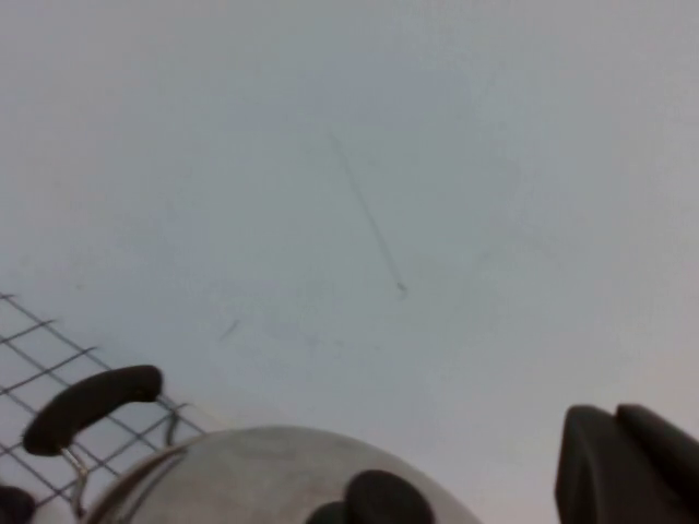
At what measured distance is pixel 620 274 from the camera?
0.377 meters

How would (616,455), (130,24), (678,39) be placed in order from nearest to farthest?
(616,455)
(678,39)
(130,24)

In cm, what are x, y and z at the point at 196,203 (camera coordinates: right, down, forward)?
(-11.2, -5.4, 49.0)

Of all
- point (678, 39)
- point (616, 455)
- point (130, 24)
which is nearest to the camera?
point (616, 455)

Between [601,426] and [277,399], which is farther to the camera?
[277,399]

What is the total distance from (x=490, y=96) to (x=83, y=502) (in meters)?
0.382

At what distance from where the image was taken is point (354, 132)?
41.9 centimetres

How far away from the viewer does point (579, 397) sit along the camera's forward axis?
41.0 centimetres

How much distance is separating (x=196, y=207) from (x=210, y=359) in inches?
4.82

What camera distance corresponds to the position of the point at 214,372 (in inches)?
20.83

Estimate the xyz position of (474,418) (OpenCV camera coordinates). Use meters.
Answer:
(0.085, 0.095, 0.443)

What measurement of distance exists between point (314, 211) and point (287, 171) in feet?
0.105

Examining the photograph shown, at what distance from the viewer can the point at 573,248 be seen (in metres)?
0.384

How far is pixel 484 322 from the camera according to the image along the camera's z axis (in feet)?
1.381

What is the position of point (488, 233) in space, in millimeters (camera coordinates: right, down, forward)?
(86, -26, 402)

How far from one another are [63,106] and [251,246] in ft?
0.599

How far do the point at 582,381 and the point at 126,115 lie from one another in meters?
0.365

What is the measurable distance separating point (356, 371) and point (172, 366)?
0.551 ft

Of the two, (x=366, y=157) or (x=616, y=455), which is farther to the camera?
(x=366, y=157)

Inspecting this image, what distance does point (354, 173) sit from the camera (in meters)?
0.427

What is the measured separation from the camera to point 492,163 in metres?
0.387

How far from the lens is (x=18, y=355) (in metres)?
0.569
